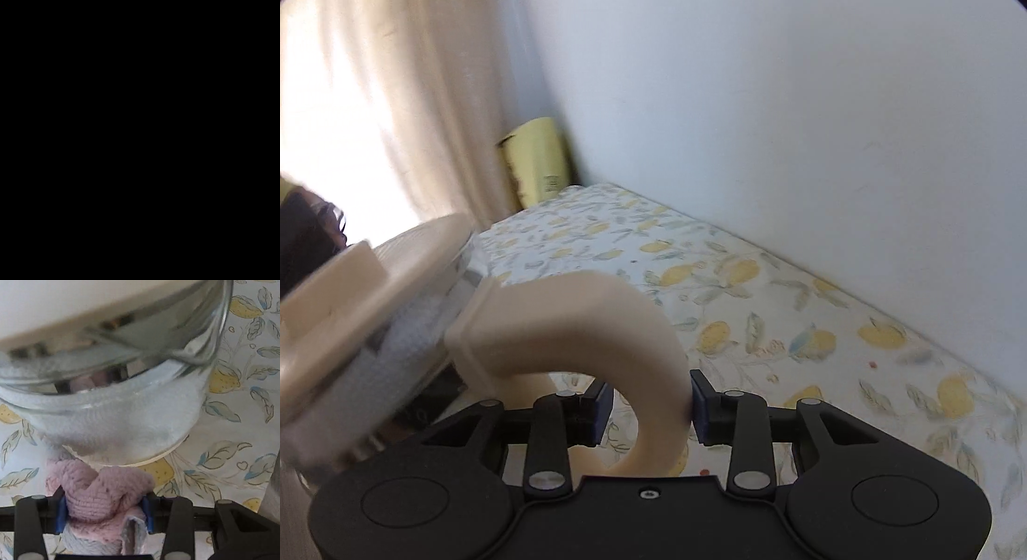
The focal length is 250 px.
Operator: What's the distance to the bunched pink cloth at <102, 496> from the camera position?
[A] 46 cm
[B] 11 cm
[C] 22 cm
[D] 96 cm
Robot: B
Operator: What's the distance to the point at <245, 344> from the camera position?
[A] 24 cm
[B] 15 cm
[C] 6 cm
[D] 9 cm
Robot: A
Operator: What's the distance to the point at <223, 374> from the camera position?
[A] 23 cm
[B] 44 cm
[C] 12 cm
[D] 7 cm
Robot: A
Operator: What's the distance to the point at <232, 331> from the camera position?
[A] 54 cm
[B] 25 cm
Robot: B
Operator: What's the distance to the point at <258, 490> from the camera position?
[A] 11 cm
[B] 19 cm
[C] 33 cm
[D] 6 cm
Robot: B
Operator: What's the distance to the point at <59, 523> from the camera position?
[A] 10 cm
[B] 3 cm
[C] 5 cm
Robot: A
